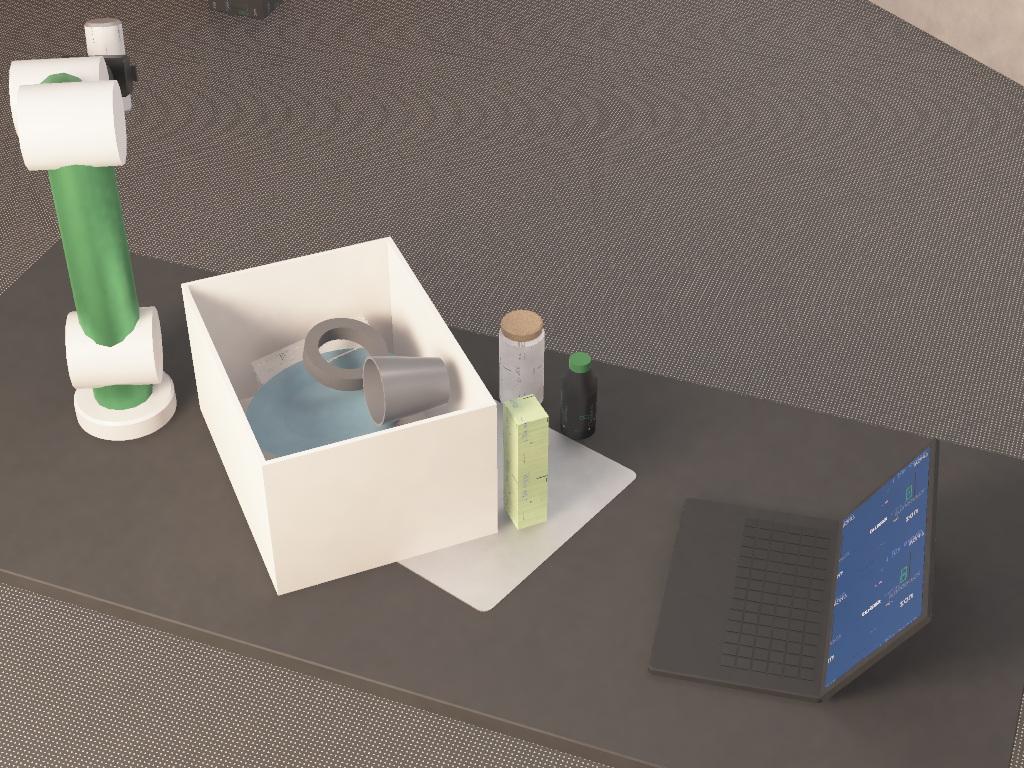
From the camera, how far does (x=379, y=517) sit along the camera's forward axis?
2.097 m

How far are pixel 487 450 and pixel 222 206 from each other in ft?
7.235

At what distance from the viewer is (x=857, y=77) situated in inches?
182.64

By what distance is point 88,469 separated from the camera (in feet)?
7.540

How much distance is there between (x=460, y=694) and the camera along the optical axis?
198.7 cm

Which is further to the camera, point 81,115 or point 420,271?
point 420,271

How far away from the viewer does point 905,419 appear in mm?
3494

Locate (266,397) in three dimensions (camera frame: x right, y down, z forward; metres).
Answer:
(-0.332, 0.018, 2.252)

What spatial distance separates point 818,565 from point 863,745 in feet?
0.916

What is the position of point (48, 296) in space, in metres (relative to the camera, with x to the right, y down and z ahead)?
(-0.727, -0.137, 2.613)

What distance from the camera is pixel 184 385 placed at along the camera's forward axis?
2.441 metres

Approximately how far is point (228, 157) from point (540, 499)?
2.379 meters

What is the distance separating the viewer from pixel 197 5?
196.25 inches

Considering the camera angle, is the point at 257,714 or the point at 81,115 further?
the point at 257,714

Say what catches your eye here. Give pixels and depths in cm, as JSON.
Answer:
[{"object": "bottle", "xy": [578, 398], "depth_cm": 229.7}]

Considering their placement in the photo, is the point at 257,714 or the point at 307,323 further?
the point at 257,714

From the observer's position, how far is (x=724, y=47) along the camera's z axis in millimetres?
4777

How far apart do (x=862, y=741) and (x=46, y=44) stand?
362.9cm
